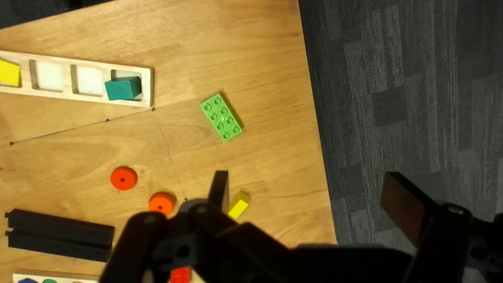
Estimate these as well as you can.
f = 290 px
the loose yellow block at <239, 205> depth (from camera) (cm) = 44.5
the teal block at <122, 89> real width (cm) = 2.9
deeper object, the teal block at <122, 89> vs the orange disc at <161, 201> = orange disc
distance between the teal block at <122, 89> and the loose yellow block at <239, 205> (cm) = 23.3
